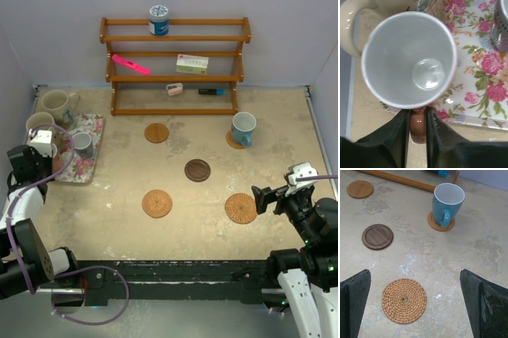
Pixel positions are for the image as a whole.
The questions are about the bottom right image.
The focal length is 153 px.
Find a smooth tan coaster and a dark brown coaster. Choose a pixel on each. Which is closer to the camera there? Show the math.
Smooth tan coaster: at (360, 189), depth ≈ 53.0 cm
Dark brown coaster: at (377, 236), depth ≈ 44.3 cm
Comparison: 44.3 < 53.0
Closer to the camera: dark brown coaster
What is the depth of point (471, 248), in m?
0.453
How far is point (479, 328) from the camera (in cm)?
10.4
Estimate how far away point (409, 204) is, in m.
0.519
